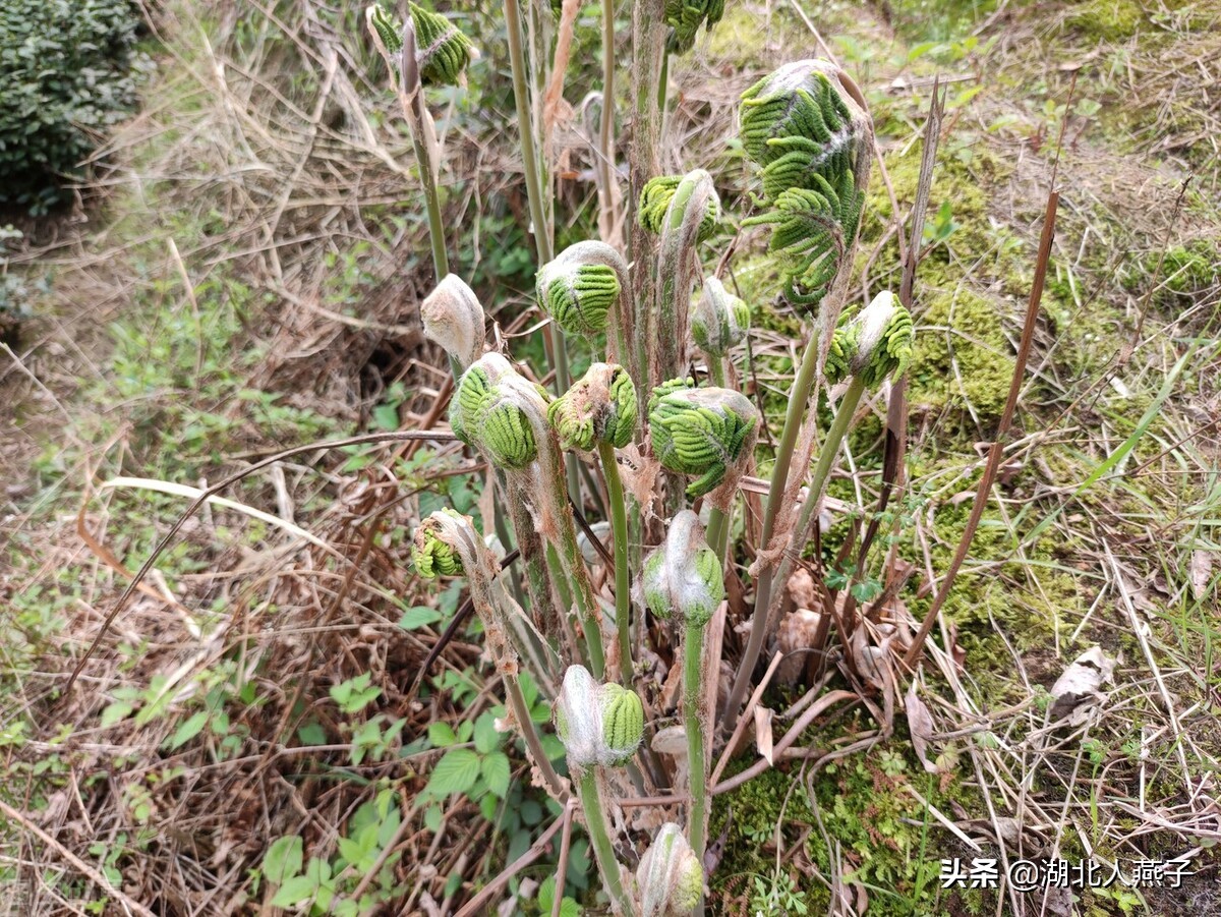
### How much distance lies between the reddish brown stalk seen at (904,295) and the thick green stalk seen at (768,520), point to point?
9.0 cm

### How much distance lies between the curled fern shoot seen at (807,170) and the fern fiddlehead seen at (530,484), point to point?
11.2 cm

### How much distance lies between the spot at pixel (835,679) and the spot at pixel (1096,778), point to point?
10.5 cm

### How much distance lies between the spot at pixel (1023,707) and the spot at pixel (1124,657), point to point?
5.8 cm

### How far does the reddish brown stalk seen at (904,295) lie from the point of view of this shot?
30.3 cm

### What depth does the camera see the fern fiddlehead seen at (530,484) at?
25.6 cm

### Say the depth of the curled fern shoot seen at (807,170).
23.0 cm

